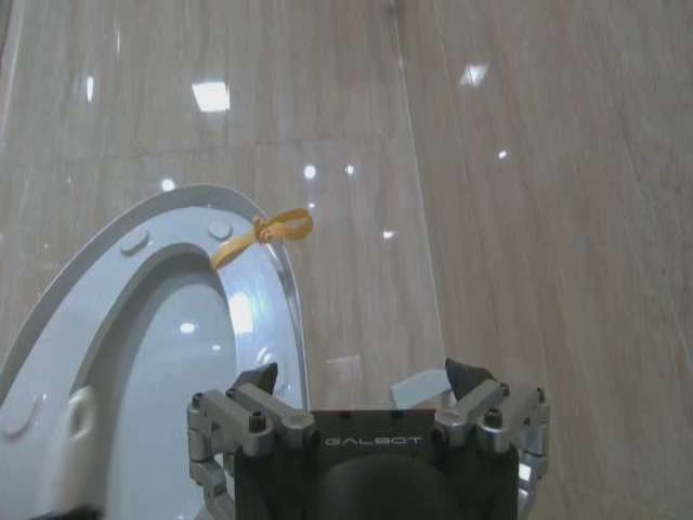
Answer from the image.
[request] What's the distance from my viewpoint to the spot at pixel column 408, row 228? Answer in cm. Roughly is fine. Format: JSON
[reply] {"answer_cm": 77}
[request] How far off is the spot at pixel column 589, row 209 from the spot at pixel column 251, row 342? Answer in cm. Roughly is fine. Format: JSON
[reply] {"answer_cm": 38}
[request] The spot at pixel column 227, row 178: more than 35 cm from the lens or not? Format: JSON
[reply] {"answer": true}
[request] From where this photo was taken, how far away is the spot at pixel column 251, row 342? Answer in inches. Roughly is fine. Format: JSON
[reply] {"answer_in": 18}
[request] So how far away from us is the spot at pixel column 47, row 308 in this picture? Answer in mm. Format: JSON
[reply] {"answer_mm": 497}
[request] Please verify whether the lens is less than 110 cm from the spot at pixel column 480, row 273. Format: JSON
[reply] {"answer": true}
